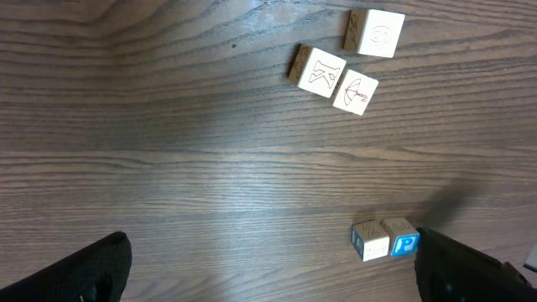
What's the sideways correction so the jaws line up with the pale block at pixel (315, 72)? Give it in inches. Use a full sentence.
The sideways correction needed to align the end effector with the pale block at pixel (315, 72) is 1.3 inches to the right.
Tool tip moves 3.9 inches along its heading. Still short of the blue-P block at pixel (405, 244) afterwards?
yes
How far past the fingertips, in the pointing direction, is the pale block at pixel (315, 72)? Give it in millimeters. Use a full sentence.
The approach depth from the fingertips to the pale block at pixel (315, 72) is about 135 millimeters.
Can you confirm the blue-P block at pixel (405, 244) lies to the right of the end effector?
yes
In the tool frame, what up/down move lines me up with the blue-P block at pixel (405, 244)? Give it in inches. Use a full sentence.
The up/down offset of the blue-P block at pixel (405, 244) from the tool axis, in the tool frame, is 6.3 inches down.
